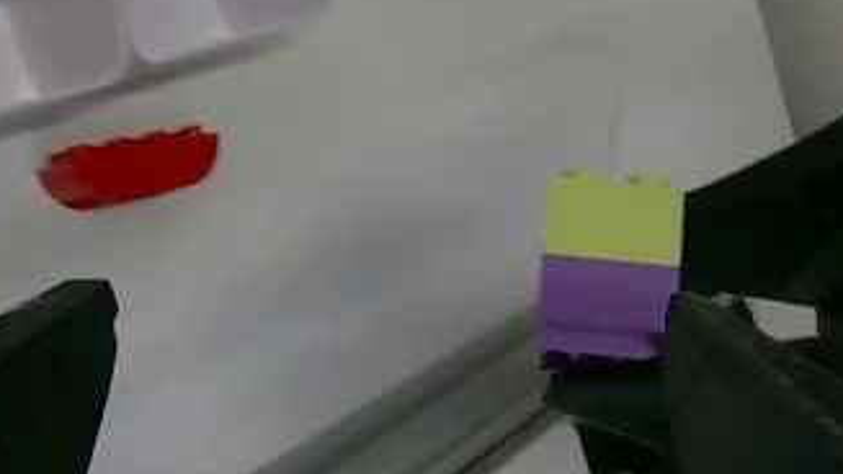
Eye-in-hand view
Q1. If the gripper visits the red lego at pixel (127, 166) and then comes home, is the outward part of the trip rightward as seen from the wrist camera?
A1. no

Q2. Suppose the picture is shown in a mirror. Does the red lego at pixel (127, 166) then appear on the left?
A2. no

